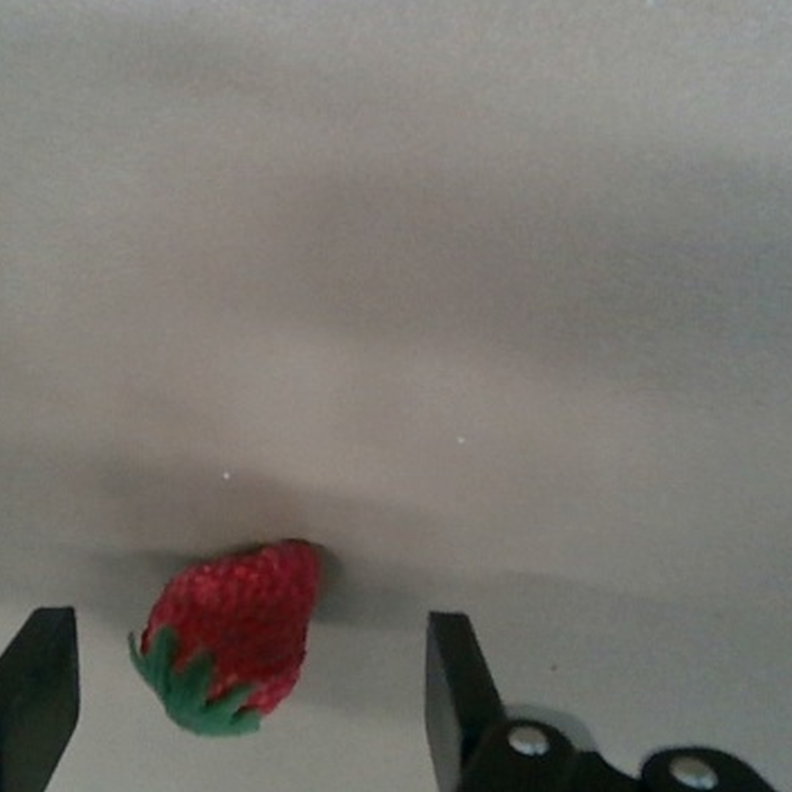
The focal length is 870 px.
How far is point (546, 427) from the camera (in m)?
0.16
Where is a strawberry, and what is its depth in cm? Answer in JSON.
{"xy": [216, 651], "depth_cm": 15.8}
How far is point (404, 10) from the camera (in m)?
0.14
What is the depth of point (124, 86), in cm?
15.1
